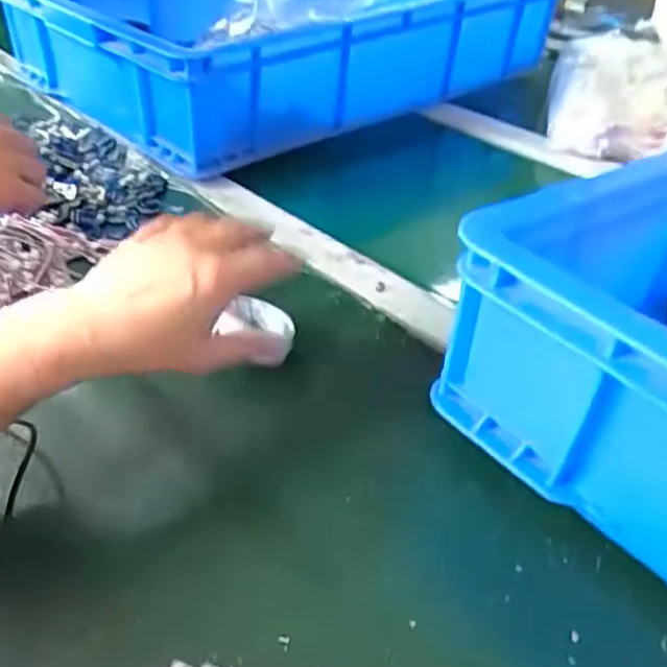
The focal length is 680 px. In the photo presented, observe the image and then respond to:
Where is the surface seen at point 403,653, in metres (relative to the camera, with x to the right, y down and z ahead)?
(0.035, 0.162, 0.334)

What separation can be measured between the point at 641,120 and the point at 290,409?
0.540m

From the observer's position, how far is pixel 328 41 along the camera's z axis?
2.383 feet

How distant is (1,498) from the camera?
1.329 feet

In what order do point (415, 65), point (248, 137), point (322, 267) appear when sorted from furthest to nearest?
1. point (415, 65)
2. point (248, 137)
3. point (322, 267)

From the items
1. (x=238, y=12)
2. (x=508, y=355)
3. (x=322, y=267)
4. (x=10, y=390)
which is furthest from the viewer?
(x=238, y=12)

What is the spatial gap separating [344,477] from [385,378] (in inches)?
3.09

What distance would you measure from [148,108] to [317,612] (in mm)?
542

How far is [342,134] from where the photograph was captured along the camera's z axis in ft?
2.614

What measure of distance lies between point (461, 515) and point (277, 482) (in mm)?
116

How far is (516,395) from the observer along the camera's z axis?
38.0 centimetres

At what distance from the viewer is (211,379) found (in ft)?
1.570

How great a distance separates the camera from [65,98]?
843mm

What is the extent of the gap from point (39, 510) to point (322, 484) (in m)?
0.179

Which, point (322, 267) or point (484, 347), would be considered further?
point (322, 267)

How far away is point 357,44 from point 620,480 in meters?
0.559

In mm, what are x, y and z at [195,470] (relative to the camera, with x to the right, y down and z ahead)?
(-92, 91, 439)

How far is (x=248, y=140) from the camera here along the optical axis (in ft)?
2.380

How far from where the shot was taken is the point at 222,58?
653mm

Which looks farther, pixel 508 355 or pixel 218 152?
pixel 218 152

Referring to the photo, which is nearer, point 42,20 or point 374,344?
point 374,344

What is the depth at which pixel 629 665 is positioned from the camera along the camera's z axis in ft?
1.080

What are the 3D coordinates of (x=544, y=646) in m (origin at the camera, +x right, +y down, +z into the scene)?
(0.105, 0.157, 0.338)
